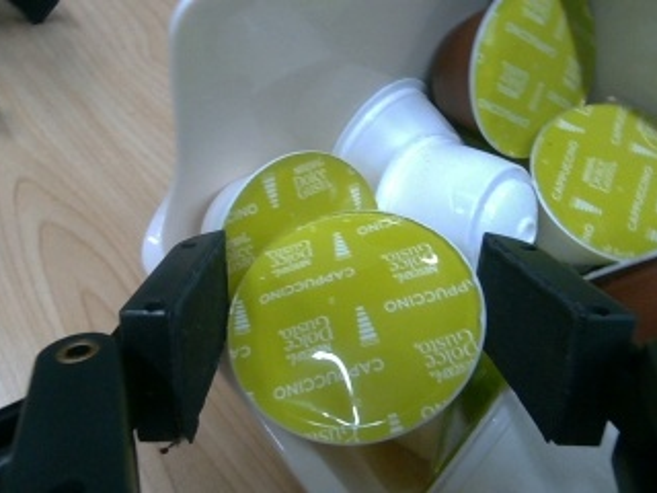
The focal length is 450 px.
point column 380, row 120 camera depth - 15.1 centimetres
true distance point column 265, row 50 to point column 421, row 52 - 6.6 centimetres
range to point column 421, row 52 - 15.0 centimetres
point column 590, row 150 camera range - 13.8 centimetres
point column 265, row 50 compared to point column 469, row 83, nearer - point column 265, row 50
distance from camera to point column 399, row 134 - 14.7 centimetres
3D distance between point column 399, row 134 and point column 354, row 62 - 2.8 centimetres
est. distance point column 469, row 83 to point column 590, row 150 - 4.3 centimetres
